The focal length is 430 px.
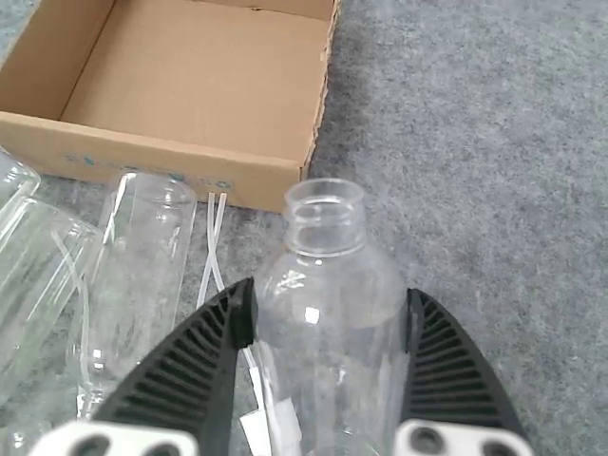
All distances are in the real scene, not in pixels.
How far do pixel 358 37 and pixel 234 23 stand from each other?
3.39 inches

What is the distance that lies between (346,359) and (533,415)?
0.134 metres

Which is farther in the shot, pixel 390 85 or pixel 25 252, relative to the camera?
pixel 390 85

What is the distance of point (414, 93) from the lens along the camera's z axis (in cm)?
27.8

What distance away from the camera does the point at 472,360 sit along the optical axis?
0.097m

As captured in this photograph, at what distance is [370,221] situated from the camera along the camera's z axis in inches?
9.52

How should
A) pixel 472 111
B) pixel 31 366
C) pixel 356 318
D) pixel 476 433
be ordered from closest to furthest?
1. pixel 476 433
2. pixel 356 318
3. pixel 31 366
4. pixel 472 111

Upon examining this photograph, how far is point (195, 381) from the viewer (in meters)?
0.092

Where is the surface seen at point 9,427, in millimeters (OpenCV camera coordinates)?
(-139, 91, 195)

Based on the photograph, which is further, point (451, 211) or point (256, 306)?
point (451, 211)

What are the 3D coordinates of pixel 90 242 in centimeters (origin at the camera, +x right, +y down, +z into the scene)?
(-12.0, 0.8, 23.2)

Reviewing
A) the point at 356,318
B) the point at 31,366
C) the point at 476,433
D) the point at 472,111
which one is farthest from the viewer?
the point at 472,111

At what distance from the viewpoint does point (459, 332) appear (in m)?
0.107

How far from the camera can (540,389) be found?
208mm

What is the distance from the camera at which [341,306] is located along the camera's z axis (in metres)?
0.121

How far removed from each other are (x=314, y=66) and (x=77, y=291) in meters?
0.196

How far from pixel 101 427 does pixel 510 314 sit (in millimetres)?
202

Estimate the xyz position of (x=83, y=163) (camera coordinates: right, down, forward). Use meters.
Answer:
(-0.121, -0.034, 0.226)

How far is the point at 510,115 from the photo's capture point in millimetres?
272

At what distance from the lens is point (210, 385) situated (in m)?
0.092

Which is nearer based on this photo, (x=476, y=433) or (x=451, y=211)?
(x=476, y=433)

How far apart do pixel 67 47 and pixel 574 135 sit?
1.015 feet

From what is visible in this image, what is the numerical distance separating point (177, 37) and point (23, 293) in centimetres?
18.5
